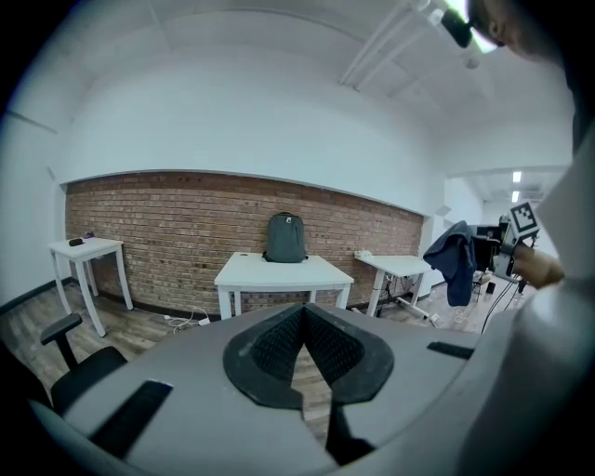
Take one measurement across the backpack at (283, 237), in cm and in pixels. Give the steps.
True span ≈ 27.2 cm
Edges: (268, 237), (303, 237)
Apparent span = 303 − 268 = 35 px
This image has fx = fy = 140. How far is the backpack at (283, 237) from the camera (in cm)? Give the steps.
Depth = focal length × true span ÷ apparent span = 140 × 27.2 ÷ 35 = 108.8 cm
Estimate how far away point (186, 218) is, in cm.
103.1
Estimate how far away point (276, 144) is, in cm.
101.3
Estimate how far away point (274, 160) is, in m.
1.033
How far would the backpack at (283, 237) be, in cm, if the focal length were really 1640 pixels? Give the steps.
Depth = focal length × true span ÷ apparent span = 1640 × 27.2 ÷ 35 = 1274.5 cm
